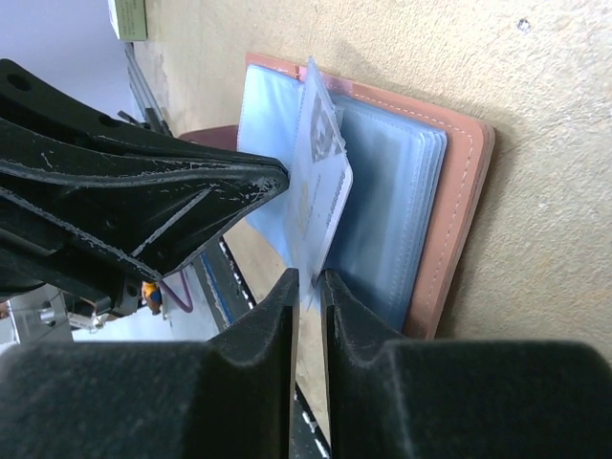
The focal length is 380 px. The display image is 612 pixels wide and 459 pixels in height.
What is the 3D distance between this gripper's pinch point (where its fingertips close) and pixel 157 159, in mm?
80

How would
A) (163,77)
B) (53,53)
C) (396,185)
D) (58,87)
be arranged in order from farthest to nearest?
(58,87) → (53,53) → (163,77) → (396,185)

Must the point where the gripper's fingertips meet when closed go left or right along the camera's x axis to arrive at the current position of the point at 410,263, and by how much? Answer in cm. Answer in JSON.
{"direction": "right", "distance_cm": 3.1}

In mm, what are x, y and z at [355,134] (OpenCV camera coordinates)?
(14, -33, 124)

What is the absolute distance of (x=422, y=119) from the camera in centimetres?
10.5

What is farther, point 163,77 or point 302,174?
point 163,77

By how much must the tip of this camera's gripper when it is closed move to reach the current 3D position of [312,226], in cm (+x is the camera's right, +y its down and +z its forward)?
(0.1, -1.9, -0.2)

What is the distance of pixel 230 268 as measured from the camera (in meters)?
0.33

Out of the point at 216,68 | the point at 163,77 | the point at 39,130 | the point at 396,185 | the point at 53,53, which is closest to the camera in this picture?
the point at 396,185

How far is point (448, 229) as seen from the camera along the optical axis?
0.334 ft

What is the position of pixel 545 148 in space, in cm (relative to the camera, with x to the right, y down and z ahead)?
(5.1, -1.9, 8.1)

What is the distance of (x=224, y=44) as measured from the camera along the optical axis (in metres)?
0.24

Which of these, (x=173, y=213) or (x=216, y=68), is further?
(x=216, y=68)

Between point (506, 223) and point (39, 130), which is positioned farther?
point (39, 130)

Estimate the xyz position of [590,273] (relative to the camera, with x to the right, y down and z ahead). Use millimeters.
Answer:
(59, 8, 78)

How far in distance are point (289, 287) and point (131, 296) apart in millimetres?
100

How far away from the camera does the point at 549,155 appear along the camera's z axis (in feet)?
0.27

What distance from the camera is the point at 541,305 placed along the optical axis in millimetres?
89

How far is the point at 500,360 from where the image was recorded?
1.31 inches

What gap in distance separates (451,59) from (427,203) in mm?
38

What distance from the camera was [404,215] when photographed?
0.11m

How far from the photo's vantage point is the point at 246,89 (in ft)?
0.65

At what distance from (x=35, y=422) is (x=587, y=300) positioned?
96 millimetres

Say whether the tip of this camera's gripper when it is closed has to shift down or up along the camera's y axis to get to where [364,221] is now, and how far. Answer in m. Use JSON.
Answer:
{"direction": "up", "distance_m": 0.020}

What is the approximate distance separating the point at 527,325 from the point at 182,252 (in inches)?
5.92

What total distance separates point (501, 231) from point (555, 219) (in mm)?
14

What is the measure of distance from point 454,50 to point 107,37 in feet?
2.27
